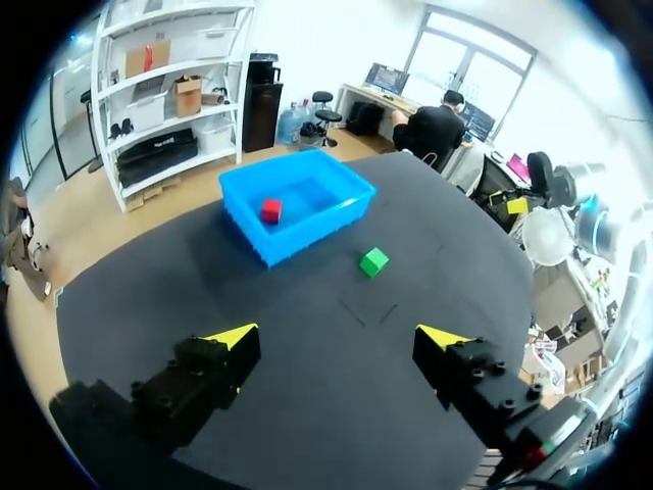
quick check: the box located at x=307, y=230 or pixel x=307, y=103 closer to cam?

box located at x=307, y=230

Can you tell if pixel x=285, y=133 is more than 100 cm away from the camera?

Yep

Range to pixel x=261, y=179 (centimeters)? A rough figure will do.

36

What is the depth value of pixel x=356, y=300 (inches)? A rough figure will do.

12

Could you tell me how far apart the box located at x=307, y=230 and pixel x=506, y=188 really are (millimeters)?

1446

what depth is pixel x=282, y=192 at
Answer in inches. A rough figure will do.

16

